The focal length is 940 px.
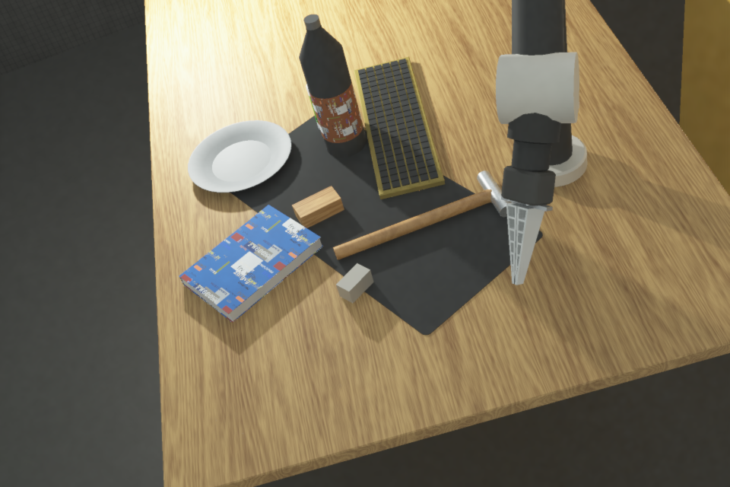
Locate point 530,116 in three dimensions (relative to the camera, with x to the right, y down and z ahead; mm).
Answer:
(225, -173, 1283)

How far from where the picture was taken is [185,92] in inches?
88.69

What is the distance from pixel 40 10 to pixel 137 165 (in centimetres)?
104.1

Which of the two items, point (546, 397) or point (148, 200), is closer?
point (546, 397)

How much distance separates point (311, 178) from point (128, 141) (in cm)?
191.7

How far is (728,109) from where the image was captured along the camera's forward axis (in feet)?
8.197

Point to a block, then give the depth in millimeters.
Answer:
(354, 283), 1670 millimeters

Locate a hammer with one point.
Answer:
[429, 218]

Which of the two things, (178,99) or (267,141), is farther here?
(178,99)

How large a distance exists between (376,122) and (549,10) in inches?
28.46

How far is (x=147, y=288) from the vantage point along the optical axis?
3076mm

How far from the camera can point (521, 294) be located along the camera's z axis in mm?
1620

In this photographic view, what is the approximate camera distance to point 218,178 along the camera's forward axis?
199.5 centimetres

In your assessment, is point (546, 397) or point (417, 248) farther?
point (417, 248)

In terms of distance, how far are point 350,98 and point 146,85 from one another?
7.331 ft

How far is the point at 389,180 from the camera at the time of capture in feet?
6.123

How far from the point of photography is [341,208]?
6.074 ft

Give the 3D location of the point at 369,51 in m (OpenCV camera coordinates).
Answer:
(0.012, -0.451, 2.216)

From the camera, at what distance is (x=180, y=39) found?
7.949 ft
